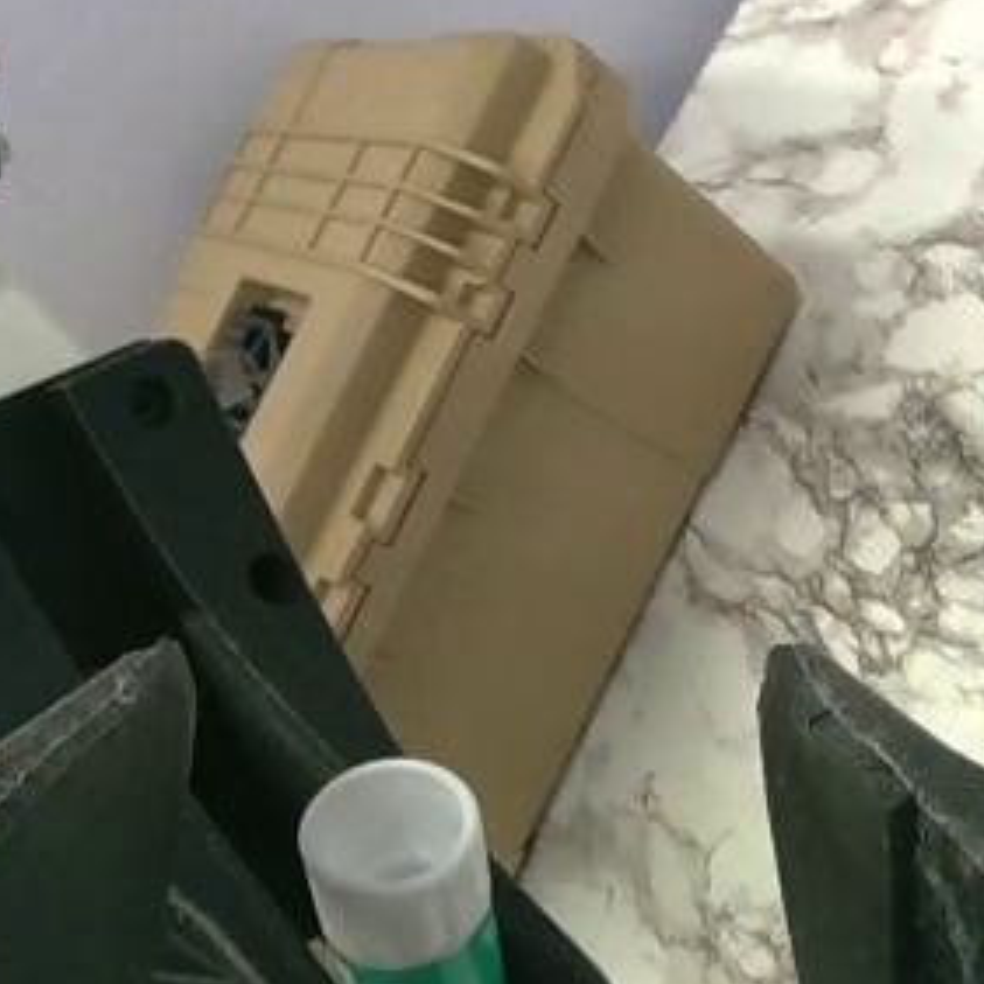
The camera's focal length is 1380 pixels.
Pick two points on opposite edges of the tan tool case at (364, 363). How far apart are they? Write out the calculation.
True size ≈ 26.8 cm
Edge pixels: (183, 272), (680, 523)
Size in pixels = √((680 - 183)² + (523 - 272)²) = 557 px
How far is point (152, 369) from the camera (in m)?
0.206
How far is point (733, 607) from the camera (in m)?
0.627
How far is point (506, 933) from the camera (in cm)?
16.4
